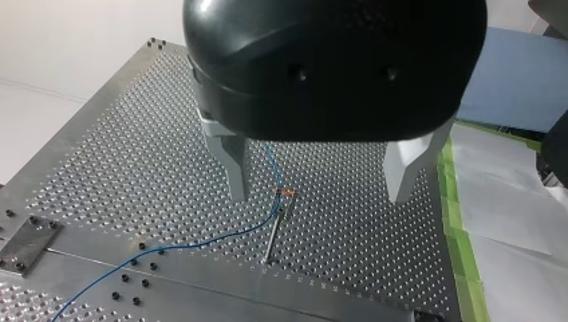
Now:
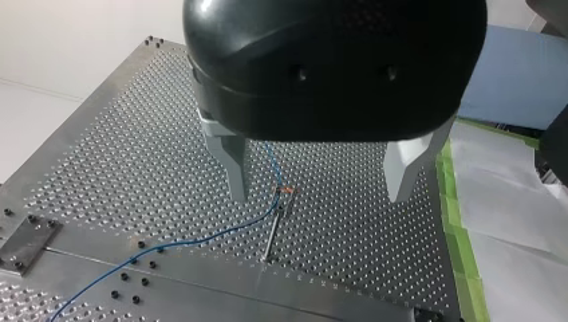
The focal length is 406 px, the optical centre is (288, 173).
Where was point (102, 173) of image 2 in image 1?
[103, 175]
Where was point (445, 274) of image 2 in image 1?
[445, 277]
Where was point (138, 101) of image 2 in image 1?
[140, 102]
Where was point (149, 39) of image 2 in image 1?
[151, 41]
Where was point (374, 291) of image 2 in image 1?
[374, 294]
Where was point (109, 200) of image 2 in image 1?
[110, 201]
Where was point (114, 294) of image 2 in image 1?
[115, 295]
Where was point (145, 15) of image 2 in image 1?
[147, 16]
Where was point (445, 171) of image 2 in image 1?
[446, 173]
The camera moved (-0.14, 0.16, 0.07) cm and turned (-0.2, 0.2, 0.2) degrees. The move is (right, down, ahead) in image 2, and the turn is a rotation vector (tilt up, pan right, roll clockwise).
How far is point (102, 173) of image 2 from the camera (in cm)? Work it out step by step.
Same point in image 1: (103, 175)
Lens distortion: small
With the camera's turn undone = (103, 175) rotated by (0.2, -0.2, -0.2) degrees = (101, 174)
Parallax in x = 101 - 102 = -1 px, too small to triangulate
Depth ≈ 73.5 cm
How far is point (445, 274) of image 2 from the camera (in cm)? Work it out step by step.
Same point in image 1: (445, 277)
Lens distortion: small
With the camera's turn undone = (445, 277) rotated by (0.2, -0.2, -0.2) degrees = (444, 275)
Parallax in x = 444 - 445 = -1 px, too small to triangulate
Depth ≈ 72.9 cm
